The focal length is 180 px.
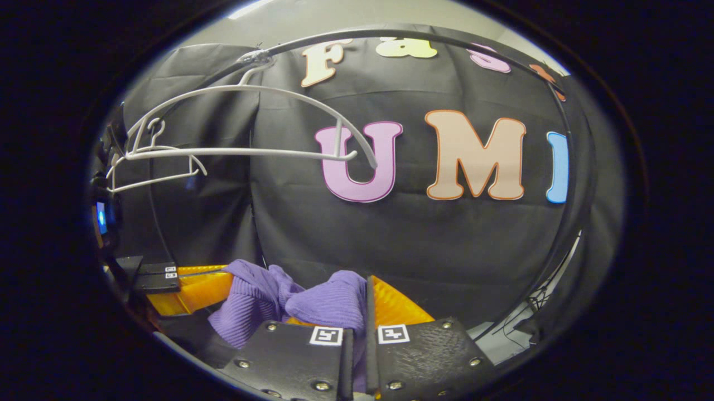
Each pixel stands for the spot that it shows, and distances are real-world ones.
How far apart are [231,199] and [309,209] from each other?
0.326 metres

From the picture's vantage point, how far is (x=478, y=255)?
0.508 metres

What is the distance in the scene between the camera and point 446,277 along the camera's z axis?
56.1 centimetres

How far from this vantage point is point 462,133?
16.42 inches

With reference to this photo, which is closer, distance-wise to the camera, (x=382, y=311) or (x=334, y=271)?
(x=382, y=311)

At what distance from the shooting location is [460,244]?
1.730ft

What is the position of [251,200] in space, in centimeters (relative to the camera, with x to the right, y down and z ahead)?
(-45.5, -2.3, 66.4)

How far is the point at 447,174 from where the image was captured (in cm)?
48.2

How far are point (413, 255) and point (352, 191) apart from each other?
0.339 m

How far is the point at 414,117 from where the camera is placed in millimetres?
469

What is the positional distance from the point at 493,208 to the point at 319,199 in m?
0.622

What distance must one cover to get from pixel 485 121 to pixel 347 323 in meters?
0.630

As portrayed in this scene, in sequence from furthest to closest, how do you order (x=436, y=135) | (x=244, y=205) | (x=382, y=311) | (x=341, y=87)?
(x=244, y=205), (x=341, y=87), (x=436, y=135), (x=382, y=311)

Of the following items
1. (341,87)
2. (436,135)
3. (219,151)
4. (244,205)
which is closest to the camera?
(219,151)

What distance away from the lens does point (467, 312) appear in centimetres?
55.1

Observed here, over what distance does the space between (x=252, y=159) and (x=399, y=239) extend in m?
0.679

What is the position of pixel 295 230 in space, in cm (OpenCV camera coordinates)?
(-25.9, 12.3, 70.6)

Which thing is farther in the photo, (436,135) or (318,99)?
(318,99)

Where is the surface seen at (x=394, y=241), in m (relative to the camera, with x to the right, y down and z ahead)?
(0.129, 0.145, 0.604)

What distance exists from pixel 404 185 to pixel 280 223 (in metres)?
0.522

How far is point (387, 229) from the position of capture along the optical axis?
23.79 inches

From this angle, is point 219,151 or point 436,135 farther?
point 436,135

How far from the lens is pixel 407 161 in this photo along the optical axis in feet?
1.715
